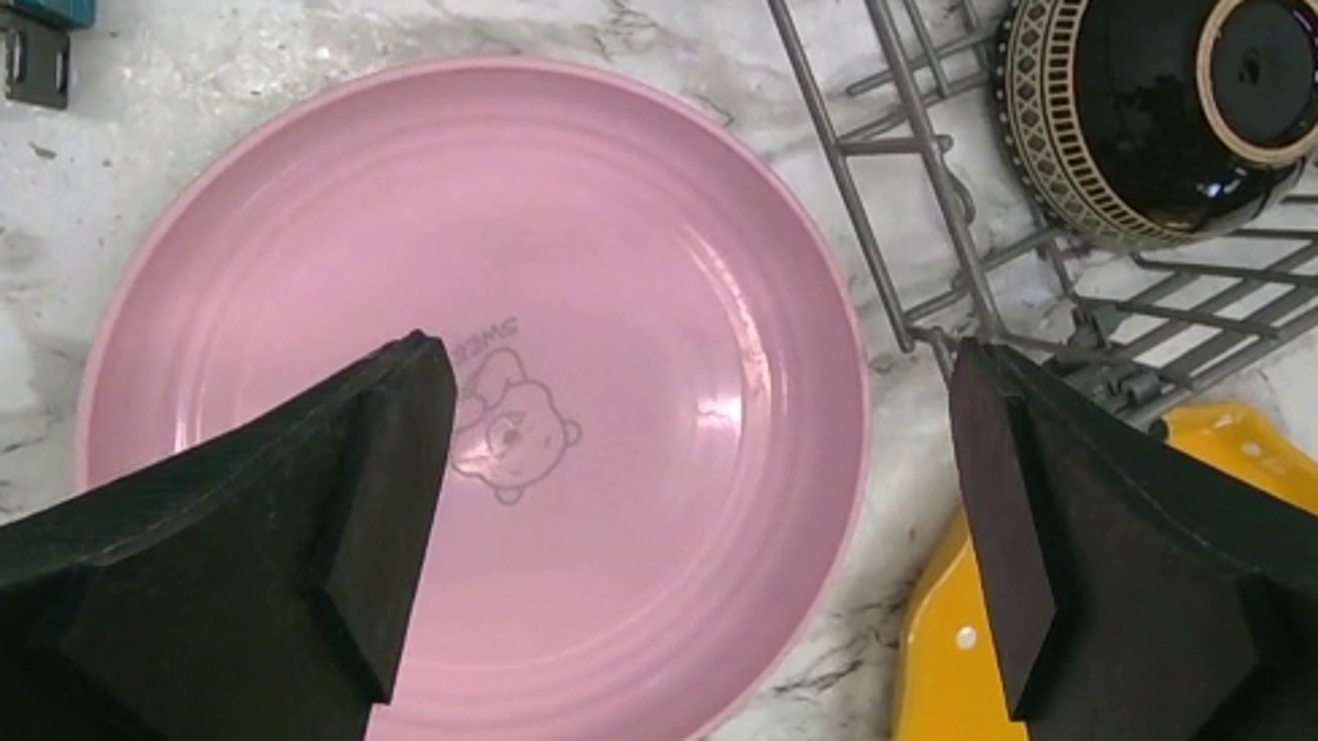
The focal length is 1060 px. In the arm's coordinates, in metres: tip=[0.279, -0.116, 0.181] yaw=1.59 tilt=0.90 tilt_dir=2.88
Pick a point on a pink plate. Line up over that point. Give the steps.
Pink plate: pixel (640, 308)
Where the gripper would land: (544, 291)
Error right in the image: about 0.027 m
Error up in the image: about -0.007 m
Image right, in the arm's axes = (cos(yaw), sin(yaw)) = (cos(1.59), sin(1.59)) = (-0.019, 1.000)
Image up, in the arm's axes = (-sin(yaw), cos(yaw)) = (-1.000, -0.019)
Move = error right * image right + error up * image up = 0.027 * (-0.019, 1.000) + (-0.007) * (-1.000, -0.019) = (0.006, 0.027) m
New position = tip + move = (0.279, -0.116) + (0.006, 0.027) = (0.285, -0.089) m
Length of the move = sqrt(0.006^2 + 0.027^2) = 0.028 m
Lined up before the move (within 0.02 m)? 0.028 >= 0.02, so no
